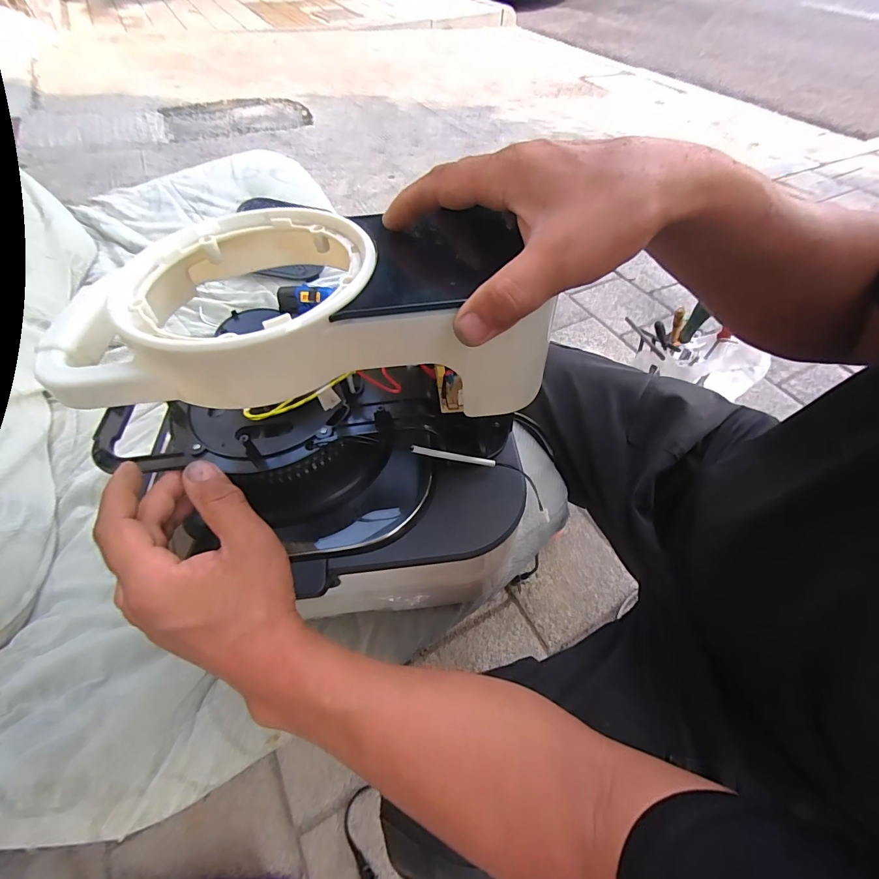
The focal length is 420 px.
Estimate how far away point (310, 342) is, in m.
0.25
